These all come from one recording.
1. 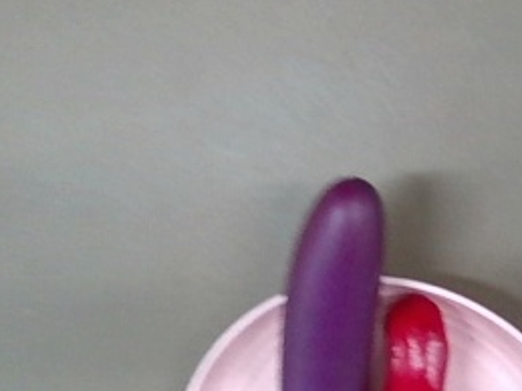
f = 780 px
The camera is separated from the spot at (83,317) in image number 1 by 42.6 centimetres.
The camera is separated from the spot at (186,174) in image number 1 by 40.1 centimetres.
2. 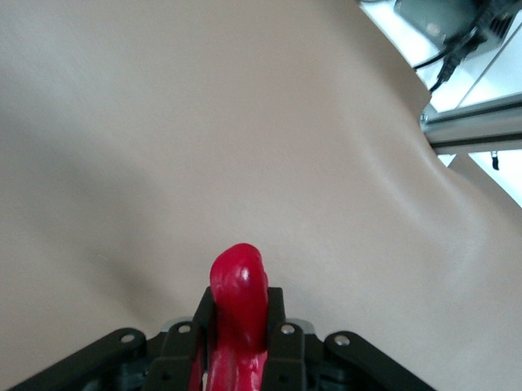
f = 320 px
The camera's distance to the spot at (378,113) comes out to 36.6 centimetres.
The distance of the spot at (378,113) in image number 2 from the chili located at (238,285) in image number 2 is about 30.4 centimetres.
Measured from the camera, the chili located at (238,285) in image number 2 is 13.5 centimetres away.
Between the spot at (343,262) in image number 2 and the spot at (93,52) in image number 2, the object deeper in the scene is the spot at (343,262) in image number 2.
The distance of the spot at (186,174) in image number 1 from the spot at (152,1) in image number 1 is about 9.0 centimetres.
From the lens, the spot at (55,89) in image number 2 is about 27.5 centimetres away.
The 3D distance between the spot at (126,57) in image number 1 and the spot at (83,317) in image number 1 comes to 14.0 centimetres.
